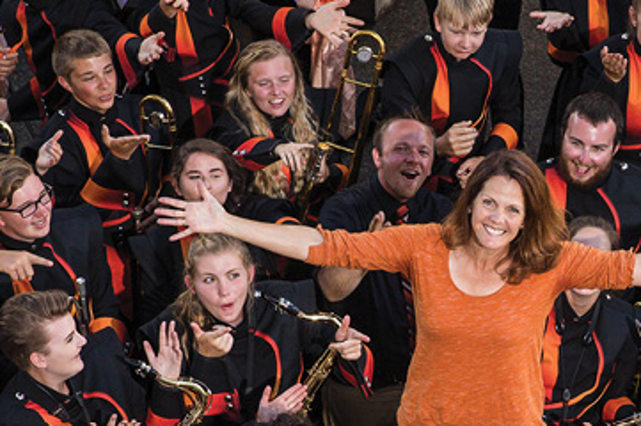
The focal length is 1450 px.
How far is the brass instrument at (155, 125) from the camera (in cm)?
737.1
